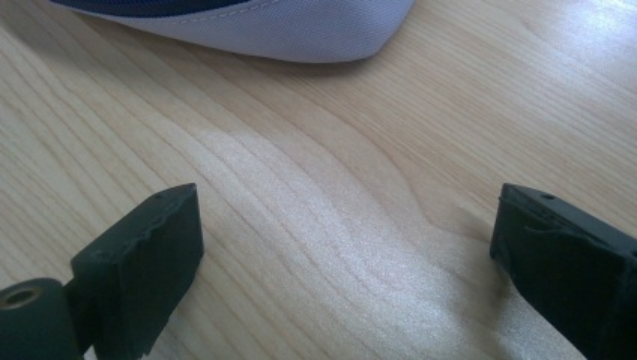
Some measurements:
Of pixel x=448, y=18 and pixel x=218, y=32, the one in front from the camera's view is pixel x=218, y=32.
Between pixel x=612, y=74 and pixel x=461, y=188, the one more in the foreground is pixel x=461, y=188.
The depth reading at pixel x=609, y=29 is 0.144 m.
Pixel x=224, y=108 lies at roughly 0.125 m from the camera.
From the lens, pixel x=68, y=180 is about 0.110 m away.
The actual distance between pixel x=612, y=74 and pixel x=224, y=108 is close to 0.156 m.
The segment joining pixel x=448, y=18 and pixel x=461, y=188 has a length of 0.087 m.
